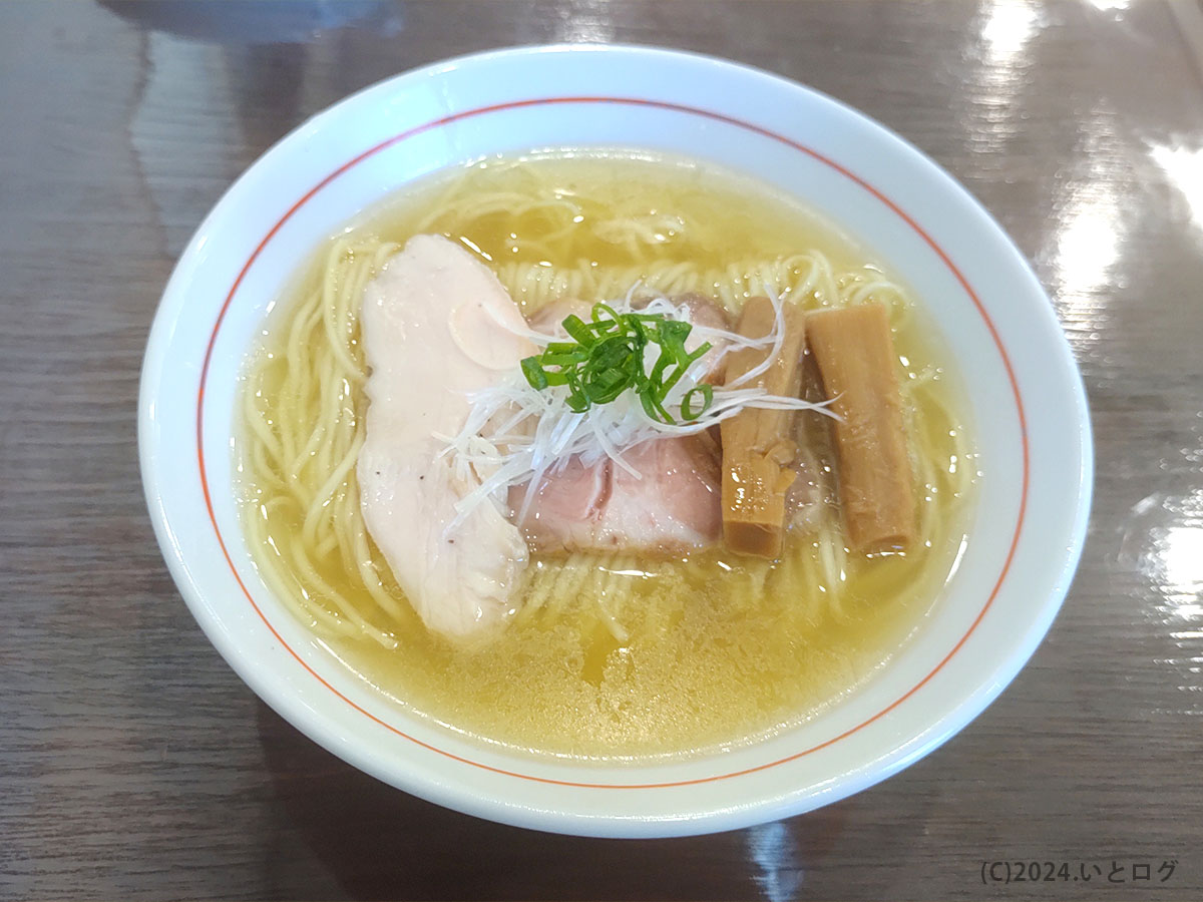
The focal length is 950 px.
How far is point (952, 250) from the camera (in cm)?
24.0
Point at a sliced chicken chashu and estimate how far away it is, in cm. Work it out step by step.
Location: (429, 398)
Endpoints: (426, 236), (447, 632)
Apparent size = sqrt((447 - 426)^2 + (632 - 236)^2) = 397 px
True size: about 10.5 cm
Distance = focal length * true size / apparent size = 950 * 10.5 / 397 = 25.1 cm
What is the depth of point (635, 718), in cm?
22.1
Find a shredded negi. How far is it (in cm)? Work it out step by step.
Location: (604, 397)
Endpoints: (445, 451), (781, 329)
Apparent size = sqrt((781 - 445)^2 + (451 - 329)^2) = 357 px
True size: about 8.9 cm
Distance = focal length * true size / apparent size = 950 * 8.9 / 357 = 23.7 cm
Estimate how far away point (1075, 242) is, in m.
0.313
